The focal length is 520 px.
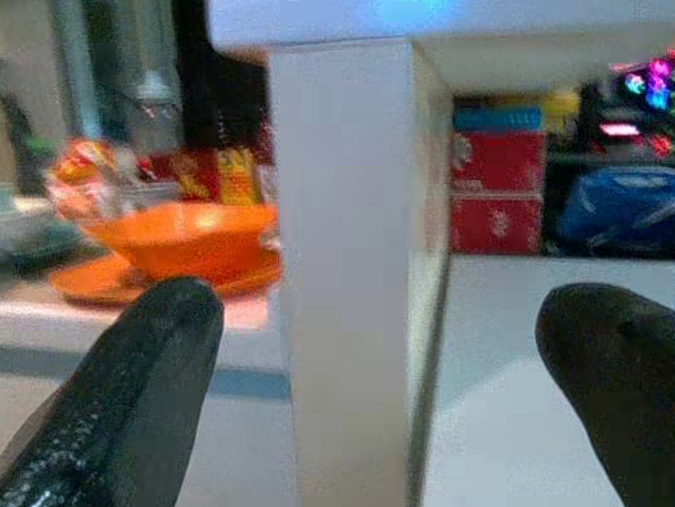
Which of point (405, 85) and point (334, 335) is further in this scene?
point (334, 335)

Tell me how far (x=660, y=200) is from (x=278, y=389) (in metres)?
0.735

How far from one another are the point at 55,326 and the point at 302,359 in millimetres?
217

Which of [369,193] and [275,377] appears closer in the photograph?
[369,193]

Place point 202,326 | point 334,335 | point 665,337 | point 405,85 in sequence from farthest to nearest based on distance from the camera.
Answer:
point 334,335
point 405,85
point 202,326
point 665,337

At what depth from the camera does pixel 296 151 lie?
349mm

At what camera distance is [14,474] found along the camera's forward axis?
5.4cm

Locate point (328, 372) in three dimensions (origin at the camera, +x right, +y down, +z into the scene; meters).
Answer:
(-0.007, 0.087, 0.380)

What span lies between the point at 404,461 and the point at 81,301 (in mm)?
308

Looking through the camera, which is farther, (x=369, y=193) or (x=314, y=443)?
(x=314, y=443)

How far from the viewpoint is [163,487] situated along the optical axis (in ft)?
0.237

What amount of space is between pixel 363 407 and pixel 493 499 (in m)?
0.111

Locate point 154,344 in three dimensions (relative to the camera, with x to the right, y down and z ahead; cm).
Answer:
(-2.6, 1.3, 7.3)

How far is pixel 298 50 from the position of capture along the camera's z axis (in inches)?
13.14

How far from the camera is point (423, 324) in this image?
0.440m

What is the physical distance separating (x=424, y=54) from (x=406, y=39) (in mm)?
59

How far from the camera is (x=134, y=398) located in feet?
0.209

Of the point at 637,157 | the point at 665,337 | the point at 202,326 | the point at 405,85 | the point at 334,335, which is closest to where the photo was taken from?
the point at 665,337

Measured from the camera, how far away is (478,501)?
301 millimetres

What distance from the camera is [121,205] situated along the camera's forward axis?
0.659 meters

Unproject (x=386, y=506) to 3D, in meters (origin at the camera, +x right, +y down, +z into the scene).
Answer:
(0.037, 0.193, 0.393)

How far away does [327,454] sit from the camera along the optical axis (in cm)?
39.7

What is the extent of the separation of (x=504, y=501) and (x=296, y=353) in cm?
16.9
